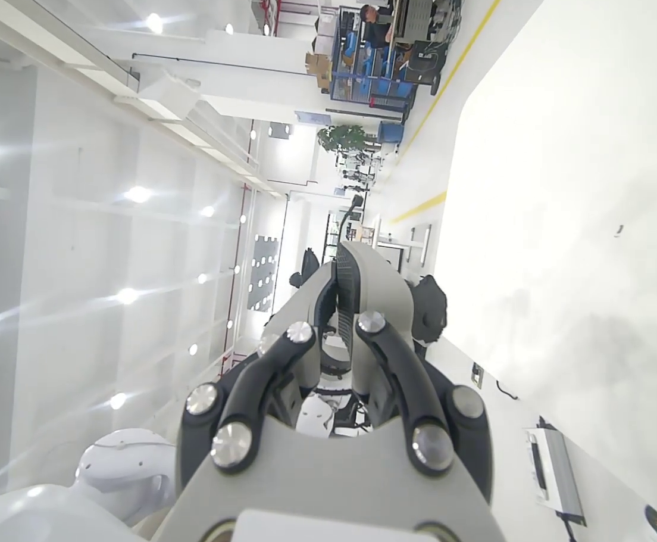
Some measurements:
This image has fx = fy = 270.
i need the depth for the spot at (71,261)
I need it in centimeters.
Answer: 391.8 centimeters
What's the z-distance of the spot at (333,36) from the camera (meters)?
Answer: 3.837 meters
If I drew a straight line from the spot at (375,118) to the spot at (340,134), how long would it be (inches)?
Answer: 35.7 inches
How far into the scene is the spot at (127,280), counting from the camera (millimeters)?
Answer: 4681 millimeters
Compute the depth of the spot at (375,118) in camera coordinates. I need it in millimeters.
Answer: 4603 millimeters
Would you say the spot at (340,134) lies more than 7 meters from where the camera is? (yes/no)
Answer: no
